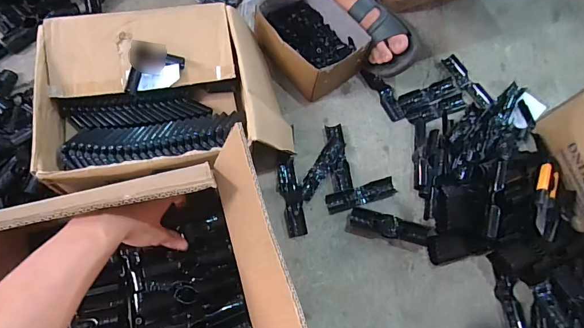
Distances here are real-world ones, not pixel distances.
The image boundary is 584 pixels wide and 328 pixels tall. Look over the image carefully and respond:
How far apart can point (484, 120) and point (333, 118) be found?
0.289 metres

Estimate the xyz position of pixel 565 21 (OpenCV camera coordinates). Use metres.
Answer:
(0.611, -0.320, 0.925)

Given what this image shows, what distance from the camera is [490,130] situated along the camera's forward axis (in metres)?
0.769

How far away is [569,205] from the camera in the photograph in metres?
0.737

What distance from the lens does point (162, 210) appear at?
50.0cm

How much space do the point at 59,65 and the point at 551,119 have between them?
2.896 feet

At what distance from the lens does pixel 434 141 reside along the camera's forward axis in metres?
0.731

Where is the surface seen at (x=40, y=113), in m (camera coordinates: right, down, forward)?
(-0.387, -0.078, 0.554)

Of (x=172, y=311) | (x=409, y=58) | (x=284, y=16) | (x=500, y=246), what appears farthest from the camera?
(x=284, y=16)

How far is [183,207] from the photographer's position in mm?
562

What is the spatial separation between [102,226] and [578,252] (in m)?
0.729

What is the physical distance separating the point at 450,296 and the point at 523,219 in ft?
0.559

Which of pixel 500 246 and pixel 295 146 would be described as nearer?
pixel 500 246

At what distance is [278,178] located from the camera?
0.690 meters

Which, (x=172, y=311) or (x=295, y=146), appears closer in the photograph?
(x=172, y=311)

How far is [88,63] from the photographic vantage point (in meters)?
0.612

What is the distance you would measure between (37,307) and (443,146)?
65.9 centimetres

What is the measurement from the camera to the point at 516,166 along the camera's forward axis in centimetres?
70.0

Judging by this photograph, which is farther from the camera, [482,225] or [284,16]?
[284,16]

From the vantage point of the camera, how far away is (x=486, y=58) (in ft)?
2.805

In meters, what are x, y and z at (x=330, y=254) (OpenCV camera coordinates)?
(0.064, 0.155, 0.656)

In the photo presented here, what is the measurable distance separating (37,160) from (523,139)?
838 mm

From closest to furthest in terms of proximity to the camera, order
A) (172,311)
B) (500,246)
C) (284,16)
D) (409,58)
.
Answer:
(172,311), (500,246), (409,58), (284,16)
